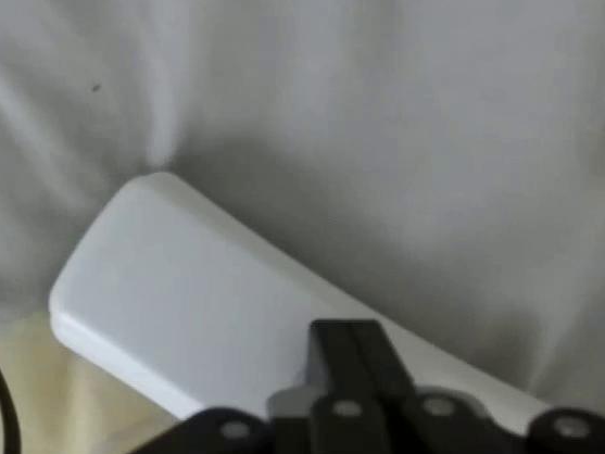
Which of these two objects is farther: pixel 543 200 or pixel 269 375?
pixel 543 200

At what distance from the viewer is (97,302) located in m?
0.17

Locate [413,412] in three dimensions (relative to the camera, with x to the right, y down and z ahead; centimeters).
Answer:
(1.7, 2.9, 12.8)

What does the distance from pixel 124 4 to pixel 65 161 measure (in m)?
0.04

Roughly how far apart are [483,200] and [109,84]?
9.4 cm

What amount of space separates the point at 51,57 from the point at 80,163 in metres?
0.03

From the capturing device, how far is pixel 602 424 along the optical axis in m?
0.12

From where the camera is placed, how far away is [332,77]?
192 millimetres

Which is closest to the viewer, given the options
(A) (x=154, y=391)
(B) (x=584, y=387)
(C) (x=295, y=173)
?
(A) (x=154, y=391)

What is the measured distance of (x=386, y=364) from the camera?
0.15 meters

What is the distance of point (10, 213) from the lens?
182mm

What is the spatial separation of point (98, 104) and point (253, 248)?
0.05m

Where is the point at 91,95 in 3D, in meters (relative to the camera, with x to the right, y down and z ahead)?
(-0.049, -0.031, 0.183)

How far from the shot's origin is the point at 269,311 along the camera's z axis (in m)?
0.18

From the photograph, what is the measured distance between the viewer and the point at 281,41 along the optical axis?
189 mm

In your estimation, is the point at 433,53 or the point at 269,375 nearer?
the point at 269,375

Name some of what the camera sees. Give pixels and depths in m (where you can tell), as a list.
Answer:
- white remote control (232,307): 0.175 m
- black cable (10,433)

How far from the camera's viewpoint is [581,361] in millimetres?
214
